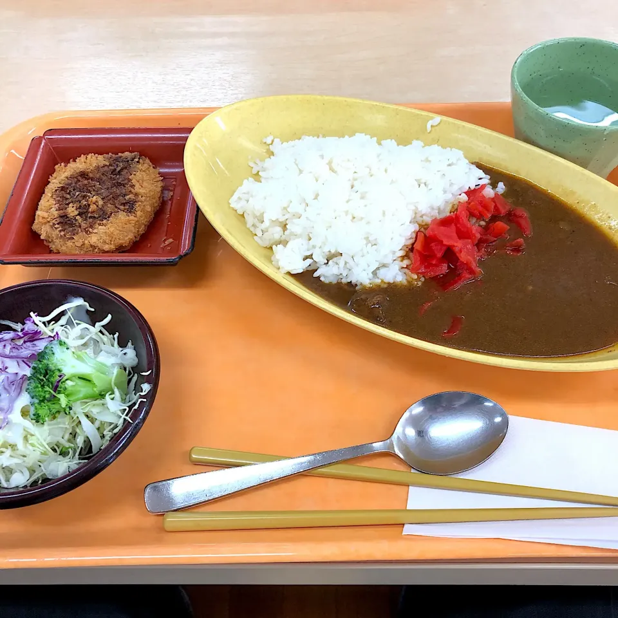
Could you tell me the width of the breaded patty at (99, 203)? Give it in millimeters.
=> 60 millimeters
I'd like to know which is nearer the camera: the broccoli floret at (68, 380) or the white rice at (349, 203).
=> the broccoli floret
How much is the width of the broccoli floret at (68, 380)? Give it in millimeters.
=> 33 millimeters
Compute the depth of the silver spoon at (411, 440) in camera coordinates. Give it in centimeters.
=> 36.9 centimeters
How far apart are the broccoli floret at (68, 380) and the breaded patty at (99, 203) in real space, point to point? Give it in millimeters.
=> 140 millimeters
